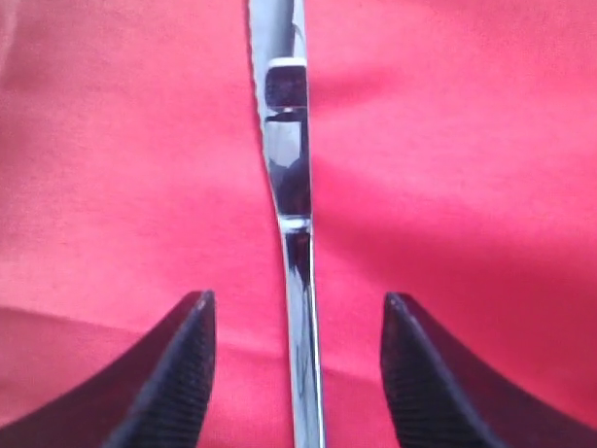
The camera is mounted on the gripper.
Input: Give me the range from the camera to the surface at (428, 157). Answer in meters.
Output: 0.142 m
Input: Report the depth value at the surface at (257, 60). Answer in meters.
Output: 0.135 m
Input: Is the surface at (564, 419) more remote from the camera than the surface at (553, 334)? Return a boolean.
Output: False
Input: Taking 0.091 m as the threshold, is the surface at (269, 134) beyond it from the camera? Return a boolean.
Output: True
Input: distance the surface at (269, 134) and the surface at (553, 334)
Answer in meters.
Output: 0.110 m
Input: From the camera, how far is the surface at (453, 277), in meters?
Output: 0.152 m
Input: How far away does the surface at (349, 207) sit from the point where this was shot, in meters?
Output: 0.147 m
